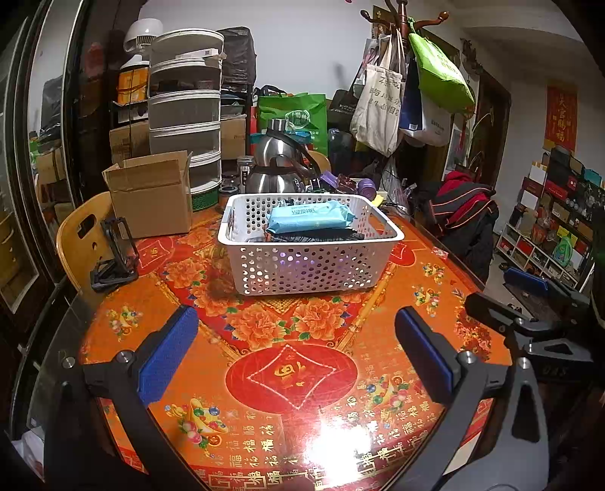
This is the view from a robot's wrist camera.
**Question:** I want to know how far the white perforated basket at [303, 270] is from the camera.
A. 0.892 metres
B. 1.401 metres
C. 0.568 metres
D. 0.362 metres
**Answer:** D

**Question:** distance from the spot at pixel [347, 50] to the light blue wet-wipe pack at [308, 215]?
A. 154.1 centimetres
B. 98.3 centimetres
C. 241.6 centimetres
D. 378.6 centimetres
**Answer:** A

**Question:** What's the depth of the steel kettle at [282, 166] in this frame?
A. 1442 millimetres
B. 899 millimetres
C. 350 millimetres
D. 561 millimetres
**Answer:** D

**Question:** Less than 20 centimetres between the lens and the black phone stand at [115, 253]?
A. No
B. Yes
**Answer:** A

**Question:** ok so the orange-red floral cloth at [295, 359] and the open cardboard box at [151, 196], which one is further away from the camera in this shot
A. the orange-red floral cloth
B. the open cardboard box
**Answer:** B

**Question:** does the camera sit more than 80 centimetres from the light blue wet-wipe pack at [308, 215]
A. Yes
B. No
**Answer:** B

